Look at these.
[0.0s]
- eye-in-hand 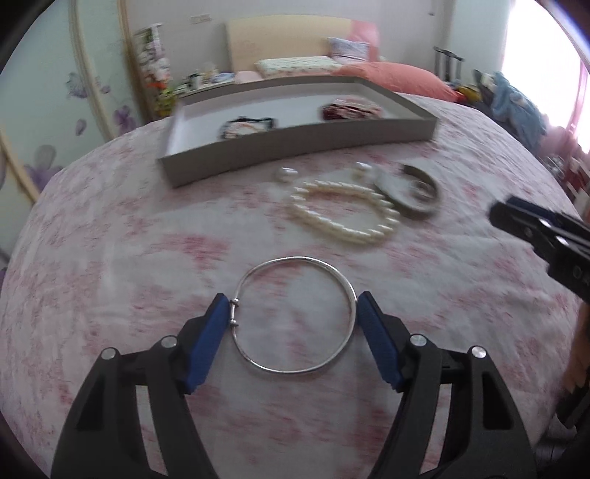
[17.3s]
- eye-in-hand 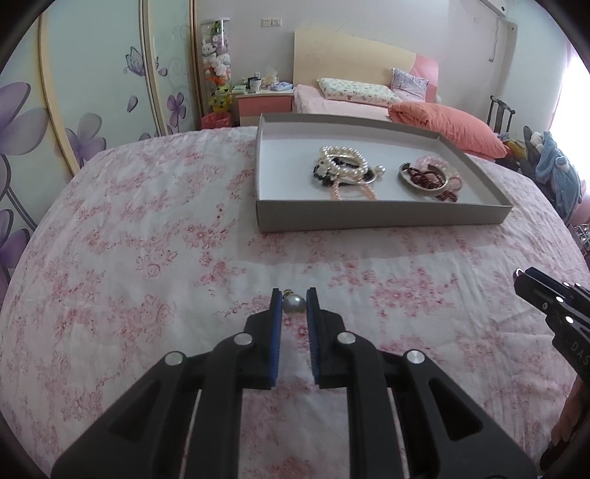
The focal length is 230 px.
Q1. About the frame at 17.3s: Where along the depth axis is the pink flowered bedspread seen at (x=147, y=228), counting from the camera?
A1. 7.2 inches from the camera.

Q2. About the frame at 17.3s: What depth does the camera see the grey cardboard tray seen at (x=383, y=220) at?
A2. I'd estimate 7.3 inches.

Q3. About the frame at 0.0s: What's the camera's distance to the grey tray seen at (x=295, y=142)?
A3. Its depth is about 7.6 inches.

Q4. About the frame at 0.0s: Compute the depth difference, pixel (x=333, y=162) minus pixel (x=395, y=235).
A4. 2.0 inches more distance.

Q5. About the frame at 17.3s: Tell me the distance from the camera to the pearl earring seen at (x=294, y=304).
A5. 4.7 inches or so.

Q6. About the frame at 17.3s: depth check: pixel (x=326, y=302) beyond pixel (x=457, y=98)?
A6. Nope

